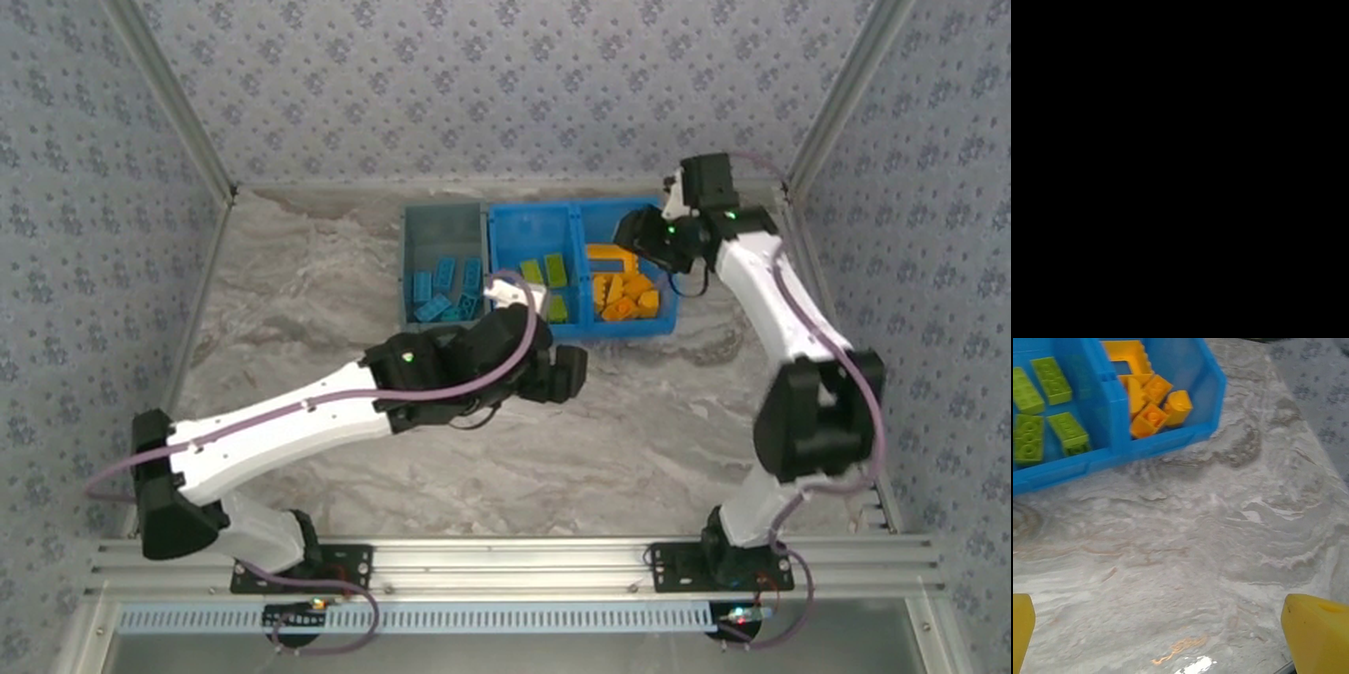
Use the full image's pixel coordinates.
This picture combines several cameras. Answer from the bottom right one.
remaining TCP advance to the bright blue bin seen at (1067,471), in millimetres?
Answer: 233
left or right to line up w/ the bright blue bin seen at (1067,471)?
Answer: left
